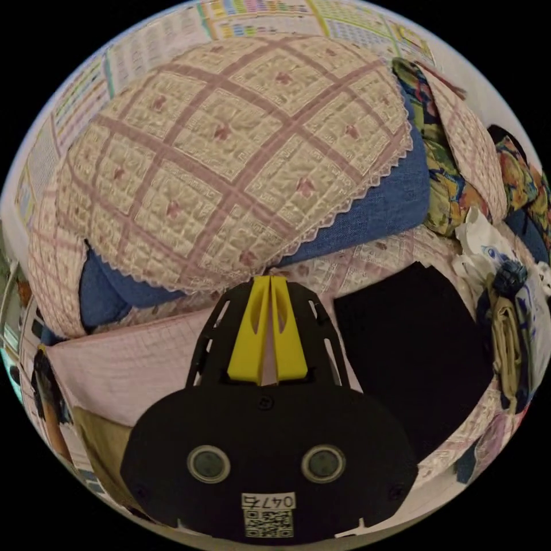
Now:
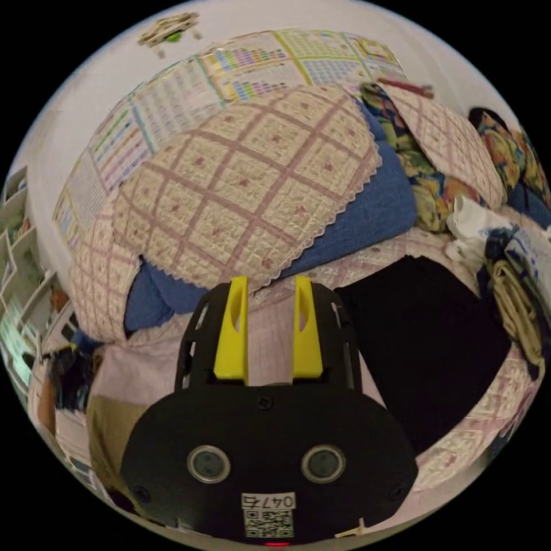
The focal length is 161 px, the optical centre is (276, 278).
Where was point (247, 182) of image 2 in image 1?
[226, 133]
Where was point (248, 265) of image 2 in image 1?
[220, 260]
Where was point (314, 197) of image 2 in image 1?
[328, 169]
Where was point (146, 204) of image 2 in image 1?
[86, 172]
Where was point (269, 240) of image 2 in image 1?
[253, 226]
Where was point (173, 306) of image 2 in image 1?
[129, 301]
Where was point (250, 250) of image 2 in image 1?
[223, 239]
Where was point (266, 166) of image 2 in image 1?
[262, 112]
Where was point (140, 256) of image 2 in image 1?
[86, 240]
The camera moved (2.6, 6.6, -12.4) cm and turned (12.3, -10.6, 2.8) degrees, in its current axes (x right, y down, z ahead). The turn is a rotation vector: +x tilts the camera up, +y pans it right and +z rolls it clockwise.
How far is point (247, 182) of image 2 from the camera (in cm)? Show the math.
In image 1: (226, 133)
Lens distortion: too large to triangulate
Depth ≈ 35.5 cm
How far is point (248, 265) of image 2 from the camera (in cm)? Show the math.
In image 1: (220, 260)
Lens distortion: small
Corrected for the turn = (220, 260) rotated by (-12.3, 10.6, -2.8) degrees = (252, 297)
Parallax in y = 297 - 265 = 32 px
Pixels from centre = 297 - 278 = 19 px
Depth = (focal length · move down - pixels from centre · move ahead) / parallax = (161 · 6.6 - 19 · (-12.4)) / 32 = (1062.6 - (-235.6)) / 32 = 1298.2 / 32 = 40.6 cm
